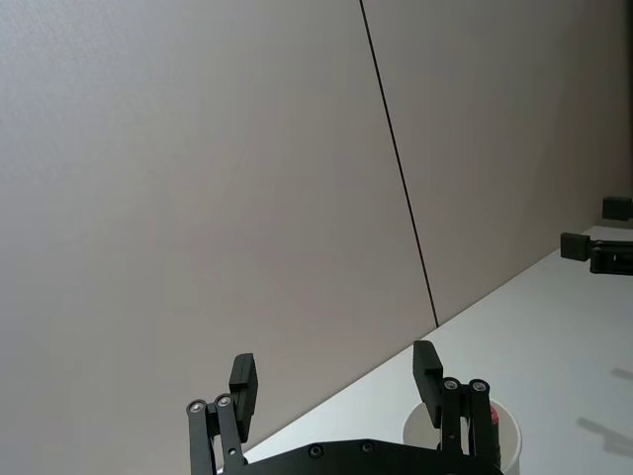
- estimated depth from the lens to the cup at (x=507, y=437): 29.2 cm
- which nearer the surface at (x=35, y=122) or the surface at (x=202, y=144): The surface at (x=35, y=122)
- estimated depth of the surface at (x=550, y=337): 52.0 cm
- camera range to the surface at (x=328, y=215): 49.6 cm
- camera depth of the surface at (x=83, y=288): 37.9 cm
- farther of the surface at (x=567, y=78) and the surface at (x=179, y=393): The surface at (x=567, y=78)
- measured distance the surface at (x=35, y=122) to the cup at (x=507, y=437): 47.6 cm
